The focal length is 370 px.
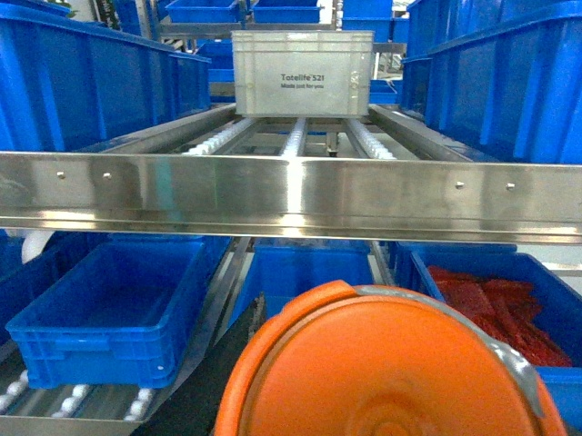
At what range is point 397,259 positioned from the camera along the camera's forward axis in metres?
1.17

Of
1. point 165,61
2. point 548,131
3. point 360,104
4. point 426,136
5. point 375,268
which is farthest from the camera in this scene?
point 375,268

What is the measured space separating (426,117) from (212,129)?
1.633 ft

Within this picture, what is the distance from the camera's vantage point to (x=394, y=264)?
4.016 feet

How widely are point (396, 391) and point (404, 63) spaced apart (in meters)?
1.13

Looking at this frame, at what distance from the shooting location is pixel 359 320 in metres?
0.07

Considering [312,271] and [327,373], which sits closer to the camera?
[327,373]

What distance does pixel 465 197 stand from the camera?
1.374 feet

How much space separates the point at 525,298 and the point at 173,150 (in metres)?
0.97

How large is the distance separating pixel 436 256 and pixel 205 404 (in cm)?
111.6

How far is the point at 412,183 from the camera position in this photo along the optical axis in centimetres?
41.6

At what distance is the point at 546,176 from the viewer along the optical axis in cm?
39.9

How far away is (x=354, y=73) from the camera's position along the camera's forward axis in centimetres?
99.2

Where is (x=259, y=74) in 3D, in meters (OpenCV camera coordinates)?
(-0.104, -0.423, 1.003)

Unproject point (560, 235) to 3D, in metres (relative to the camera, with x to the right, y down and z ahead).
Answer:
(0.312, 0.010, 0.431)

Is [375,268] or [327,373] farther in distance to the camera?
[375,268]

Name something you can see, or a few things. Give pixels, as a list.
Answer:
- orange cap [382, 372]

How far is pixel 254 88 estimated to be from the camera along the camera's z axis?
1019 mm
